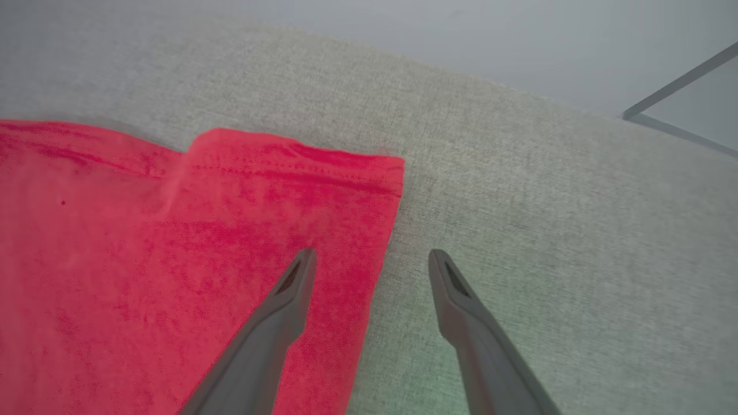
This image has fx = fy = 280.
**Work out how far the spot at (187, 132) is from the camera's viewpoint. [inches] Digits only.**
6.3

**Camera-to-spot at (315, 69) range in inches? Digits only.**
7.0

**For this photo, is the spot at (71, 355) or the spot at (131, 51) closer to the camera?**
spot at (71, 355)

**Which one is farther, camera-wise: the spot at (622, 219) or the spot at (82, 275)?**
spot at (622, 219)

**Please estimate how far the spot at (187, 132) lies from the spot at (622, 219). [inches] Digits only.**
9.9

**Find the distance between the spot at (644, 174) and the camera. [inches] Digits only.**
6.7

